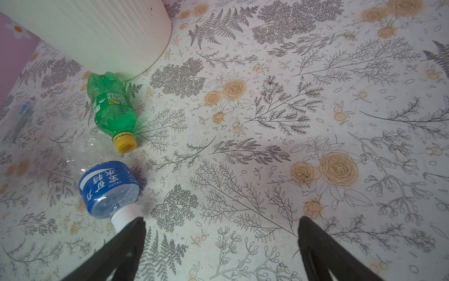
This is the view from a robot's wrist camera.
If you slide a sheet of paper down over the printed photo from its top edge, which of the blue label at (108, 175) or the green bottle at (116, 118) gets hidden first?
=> the green bottle
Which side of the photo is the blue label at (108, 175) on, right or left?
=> left
